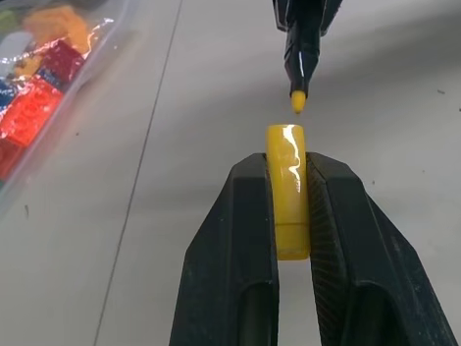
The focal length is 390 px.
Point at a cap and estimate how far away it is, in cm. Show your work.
Location: (287, 185)
Opposite edges: (284, 124), (290, 259)
Size in the image = √((290 - 284)² + (259 - 124)²) = 135 px
Physical size ≈ 3.3 cm
Distance = focal length · physical size / size in the image = 390 · 3.3 / 135 = 9.5 cm
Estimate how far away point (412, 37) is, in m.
0.270
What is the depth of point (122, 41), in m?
0.410
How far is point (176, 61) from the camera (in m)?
0.355
